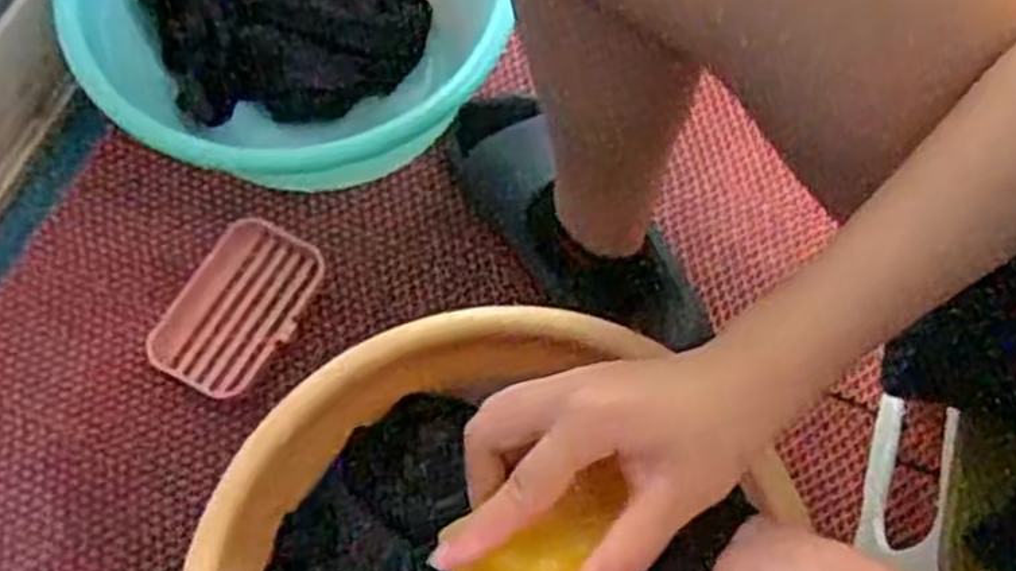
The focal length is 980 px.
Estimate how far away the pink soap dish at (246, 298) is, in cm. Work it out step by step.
Edges: (294, 236), (184, 387)
Physical span ≈ 14.4 cm
Apparent span = sqrt((294 - 184)^2 + (387 - 236)^2) = 187 px
Depth = focal length * physical span / apparent span = 980 * 14.4 / 187 = 75.5 cm
